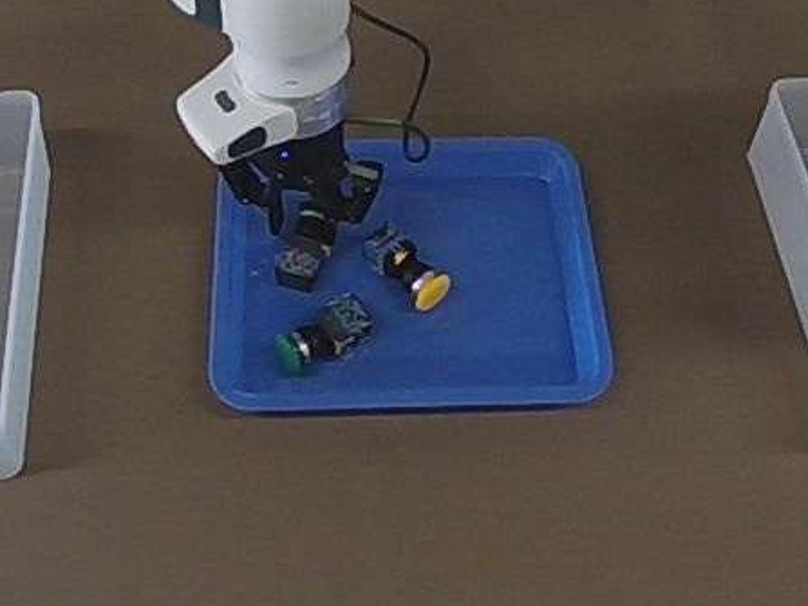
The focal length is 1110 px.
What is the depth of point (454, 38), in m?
1.16
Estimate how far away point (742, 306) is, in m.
0.98
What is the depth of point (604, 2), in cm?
119.3
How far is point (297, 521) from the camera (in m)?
0.86
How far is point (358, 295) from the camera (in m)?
0.96
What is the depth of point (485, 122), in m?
1.10
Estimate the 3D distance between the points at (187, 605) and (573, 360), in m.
0.37
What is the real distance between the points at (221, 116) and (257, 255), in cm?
21.3
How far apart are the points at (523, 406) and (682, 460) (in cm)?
13.4
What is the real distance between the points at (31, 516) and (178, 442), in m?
0.12
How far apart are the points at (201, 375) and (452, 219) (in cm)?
27.0
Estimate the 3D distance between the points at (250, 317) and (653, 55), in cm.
50.5
